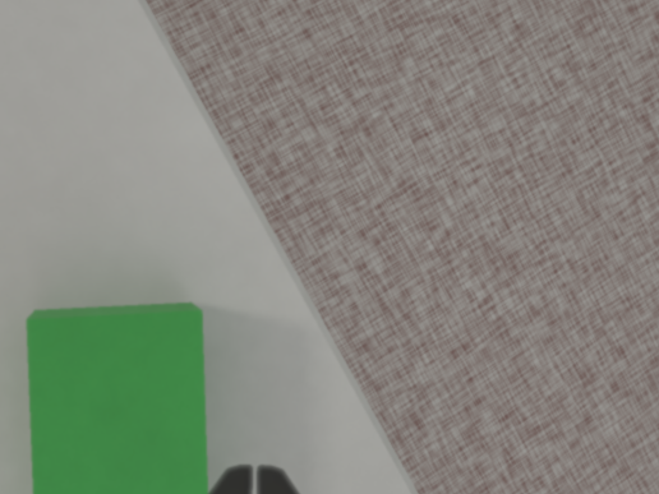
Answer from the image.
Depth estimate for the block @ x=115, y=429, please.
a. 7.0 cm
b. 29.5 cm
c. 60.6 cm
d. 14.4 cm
d. 14.4 cm
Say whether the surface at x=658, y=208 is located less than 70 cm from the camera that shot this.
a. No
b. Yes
a. No
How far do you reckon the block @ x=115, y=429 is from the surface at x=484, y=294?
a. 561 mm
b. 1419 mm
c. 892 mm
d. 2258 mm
c. 892 mm
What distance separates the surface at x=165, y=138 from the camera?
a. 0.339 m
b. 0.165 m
b. 0.165 m
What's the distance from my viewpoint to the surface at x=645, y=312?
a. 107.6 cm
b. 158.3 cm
a. 107.6 cm
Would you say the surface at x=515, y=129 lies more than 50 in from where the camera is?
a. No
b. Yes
a. No
